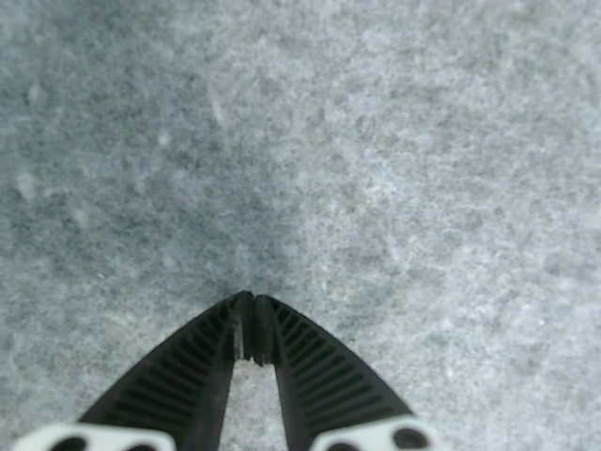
**In the actual world, pixel (215, 102) is how far from pixel (463, 110)? Use centimetres.**
7

**Measure pixel (319, 379) to pixel (426, 41), straight line. Use centimetres.**
9

**Estimate how far pixel (423, 96) lies from pixel (439, 290) in the physical scene. Use centimetres.**
5

